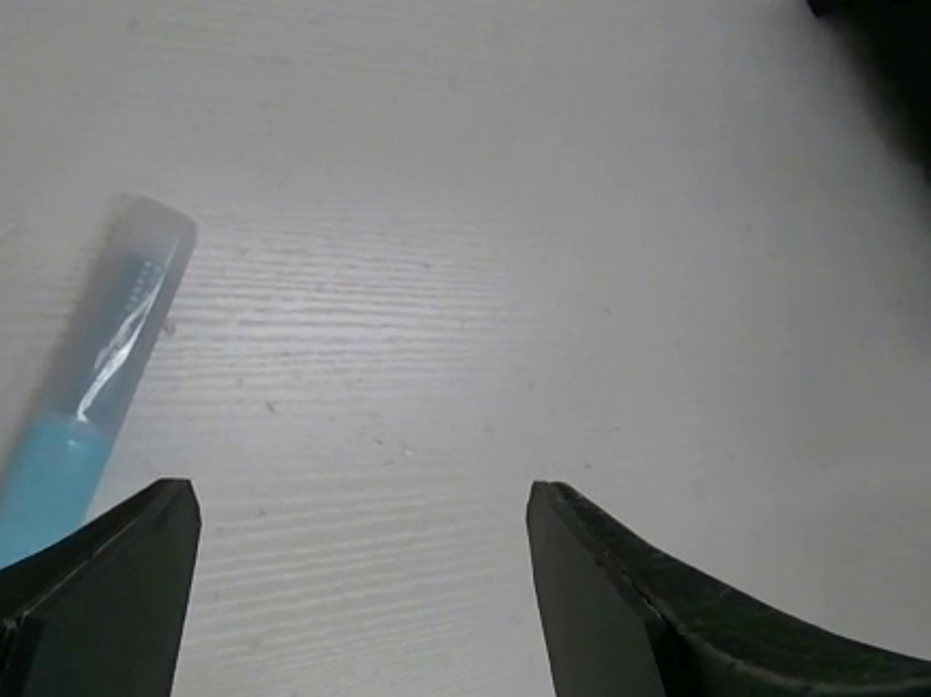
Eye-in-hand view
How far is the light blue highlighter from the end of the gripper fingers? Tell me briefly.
Distance from the claw tips to the light blue highlighter is estimated at 12.6 centimetres.
